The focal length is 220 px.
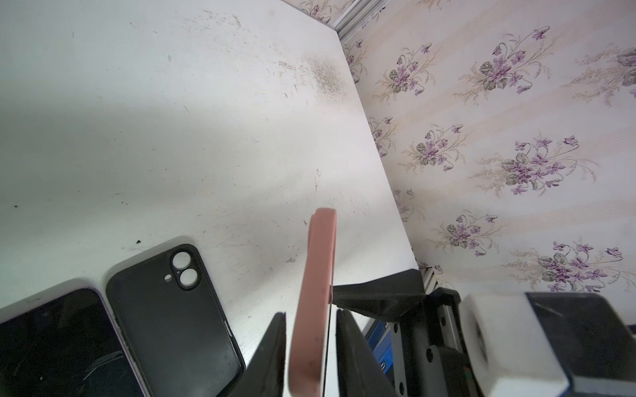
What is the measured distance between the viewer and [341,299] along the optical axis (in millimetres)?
183

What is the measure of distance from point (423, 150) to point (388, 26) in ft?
1.13

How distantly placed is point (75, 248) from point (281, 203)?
217 mm

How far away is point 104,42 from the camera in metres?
0.23

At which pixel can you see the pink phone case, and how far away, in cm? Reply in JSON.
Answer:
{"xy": [315, 292], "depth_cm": 8.7}

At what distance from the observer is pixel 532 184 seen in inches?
20.39

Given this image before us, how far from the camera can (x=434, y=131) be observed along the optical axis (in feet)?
2.03

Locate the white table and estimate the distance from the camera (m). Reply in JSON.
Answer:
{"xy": [138, 120], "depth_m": 0.236}

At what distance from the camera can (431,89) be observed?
60.0cm

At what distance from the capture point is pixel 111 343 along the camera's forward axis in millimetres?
179

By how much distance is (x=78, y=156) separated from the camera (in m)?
0.20

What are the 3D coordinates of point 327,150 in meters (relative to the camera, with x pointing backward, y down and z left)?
(-0.460, -0.088, -0.027)

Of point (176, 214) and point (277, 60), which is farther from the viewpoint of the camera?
point (277, 60)

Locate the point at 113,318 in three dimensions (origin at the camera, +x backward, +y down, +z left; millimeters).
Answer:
(-184, 95, 166)

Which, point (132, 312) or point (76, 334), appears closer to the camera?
point (76, 334)

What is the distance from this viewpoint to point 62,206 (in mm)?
182

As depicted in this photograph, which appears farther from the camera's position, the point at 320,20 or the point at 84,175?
the point at 320,20

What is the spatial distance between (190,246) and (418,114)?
2.099ft

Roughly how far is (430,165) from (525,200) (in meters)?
0.22
